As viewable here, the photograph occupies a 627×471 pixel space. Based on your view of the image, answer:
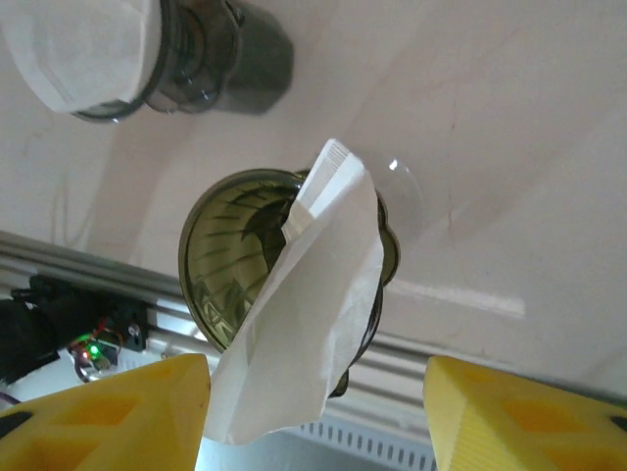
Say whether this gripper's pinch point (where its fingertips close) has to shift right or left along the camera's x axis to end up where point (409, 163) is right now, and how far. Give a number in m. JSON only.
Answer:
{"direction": "right", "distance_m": 0.082}

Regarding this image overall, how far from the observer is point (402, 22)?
0.302 m

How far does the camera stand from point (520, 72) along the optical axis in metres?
0.282

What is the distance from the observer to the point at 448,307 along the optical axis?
0.342m

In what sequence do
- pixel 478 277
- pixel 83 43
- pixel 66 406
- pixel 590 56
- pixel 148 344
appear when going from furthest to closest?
1. pixel 148 344
2. pixel 478 277
3. pixel 590 56
4. pixel 83 43
5. pixel 66 406

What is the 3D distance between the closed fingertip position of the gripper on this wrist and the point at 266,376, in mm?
68

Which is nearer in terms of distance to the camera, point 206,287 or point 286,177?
point 286,177

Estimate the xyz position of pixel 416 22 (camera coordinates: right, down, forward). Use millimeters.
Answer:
(82, -167, 298)

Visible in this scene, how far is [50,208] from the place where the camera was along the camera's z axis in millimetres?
499

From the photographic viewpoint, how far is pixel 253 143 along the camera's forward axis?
37.2 cm

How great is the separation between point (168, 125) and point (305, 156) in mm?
157

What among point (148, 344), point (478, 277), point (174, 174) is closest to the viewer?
point (478, 277)

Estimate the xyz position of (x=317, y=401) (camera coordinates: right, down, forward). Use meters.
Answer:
(0.002, 0.061, 0.140)

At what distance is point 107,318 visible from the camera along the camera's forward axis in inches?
19.26

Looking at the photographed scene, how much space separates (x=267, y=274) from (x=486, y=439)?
17.7cm

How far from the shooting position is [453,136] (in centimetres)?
30.8

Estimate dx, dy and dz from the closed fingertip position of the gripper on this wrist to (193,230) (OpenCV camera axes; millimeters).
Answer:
(-61, -36, 99)

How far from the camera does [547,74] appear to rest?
27.6cm

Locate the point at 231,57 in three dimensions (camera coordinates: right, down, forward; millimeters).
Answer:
(-54, -119, 257)

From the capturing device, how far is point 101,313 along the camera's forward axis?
49.0cm

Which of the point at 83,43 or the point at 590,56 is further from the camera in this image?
the point at 590,56

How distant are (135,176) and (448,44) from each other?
0.344 metres

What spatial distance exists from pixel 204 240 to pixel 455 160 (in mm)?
215

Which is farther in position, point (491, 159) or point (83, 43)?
point (491, 159)

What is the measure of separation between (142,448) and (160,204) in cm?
40.2

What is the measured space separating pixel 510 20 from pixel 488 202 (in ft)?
0.439

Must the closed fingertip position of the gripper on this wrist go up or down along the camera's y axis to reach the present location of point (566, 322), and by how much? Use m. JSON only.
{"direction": "down", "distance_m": 0.037}
